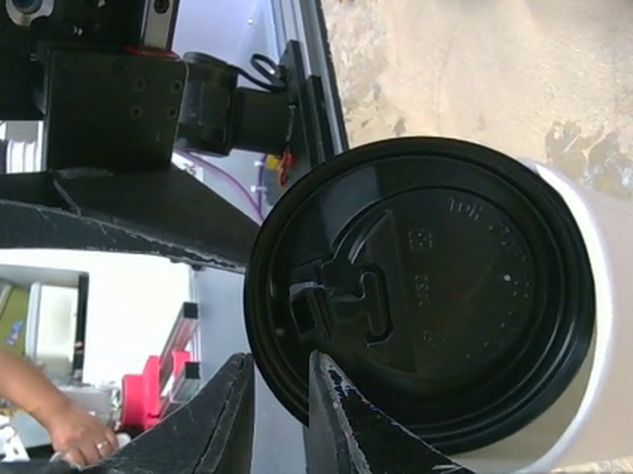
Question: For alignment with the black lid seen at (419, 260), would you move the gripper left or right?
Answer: Right

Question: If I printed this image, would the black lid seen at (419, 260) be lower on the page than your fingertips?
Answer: No

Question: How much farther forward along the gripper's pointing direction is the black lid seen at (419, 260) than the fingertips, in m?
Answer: Around 0.023 m

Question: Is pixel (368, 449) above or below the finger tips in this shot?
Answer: Below

